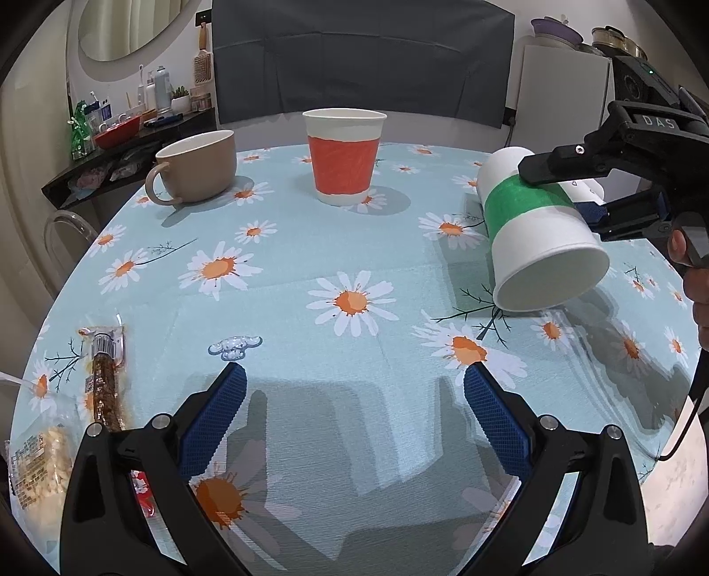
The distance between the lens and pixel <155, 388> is 113mm.
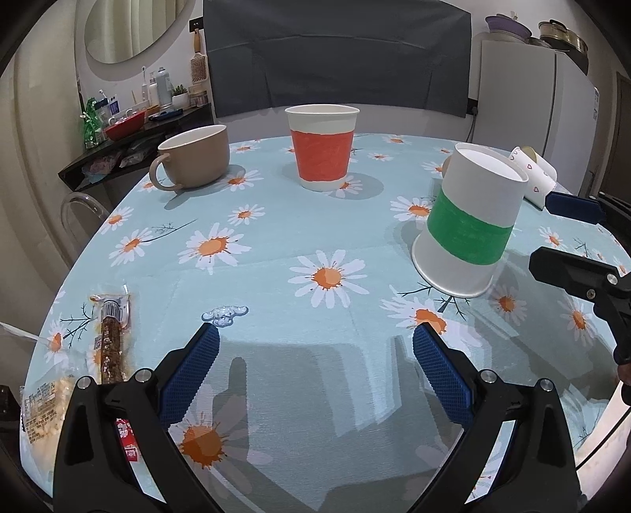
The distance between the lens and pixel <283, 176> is 300mm.
